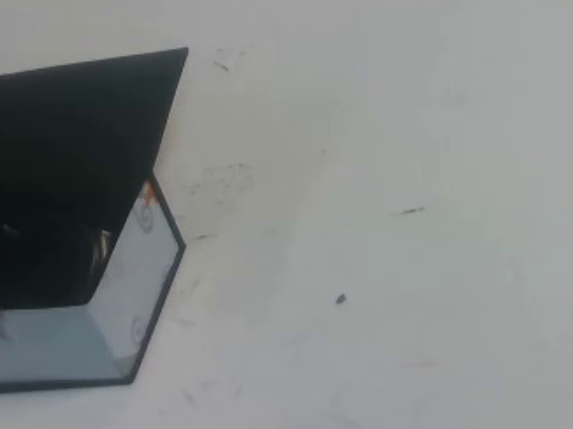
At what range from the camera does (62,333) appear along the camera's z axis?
1.135 feet

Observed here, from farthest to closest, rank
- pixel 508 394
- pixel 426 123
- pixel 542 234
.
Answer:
pixel 426 123 > pixel 542 234 > pixel 508 394

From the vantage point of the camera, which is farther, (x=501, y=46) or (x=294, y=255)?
(x=501, y=46)

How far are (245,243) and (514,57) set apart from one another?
5.64 inches

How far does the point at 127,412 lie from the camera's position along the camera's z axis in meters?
0.346

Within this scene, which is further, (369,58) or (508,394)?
(369,58)

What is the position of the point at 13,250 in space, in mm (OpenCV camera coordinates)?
(-91, 12, 369)

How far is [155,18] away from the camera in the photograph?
574 mm

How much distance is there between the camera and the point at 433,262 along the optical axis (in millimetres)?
356

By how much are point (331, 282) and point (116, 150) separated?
0.309 ft

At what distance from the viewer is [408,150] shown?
41.5 cm

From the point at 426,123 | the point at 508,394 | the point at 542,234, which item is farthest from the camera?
the point at 426,123

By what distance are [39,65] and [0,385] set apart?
238 mm

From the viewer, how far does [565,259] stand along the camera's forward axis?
0.339m

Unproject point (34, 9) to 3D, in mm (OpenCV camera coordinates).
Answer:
(-140, -115, 622)

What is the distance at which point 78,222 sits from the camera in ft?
1.216

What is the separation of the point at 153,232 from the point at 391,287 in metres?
0.090

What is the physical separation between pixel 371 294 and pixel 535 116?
107mm

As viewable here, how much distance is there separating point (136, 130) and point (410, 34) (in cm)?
15.1

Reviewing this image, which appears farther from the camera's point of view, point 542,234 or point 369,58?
point 369,58

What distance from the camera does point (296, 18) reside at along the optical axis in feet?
1.750

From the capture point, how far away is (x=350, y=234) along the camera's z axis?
0.385m

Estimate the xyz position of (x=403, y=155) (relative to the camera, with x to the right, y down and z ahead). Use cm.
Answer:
(4.5, -2.3, 41.2)
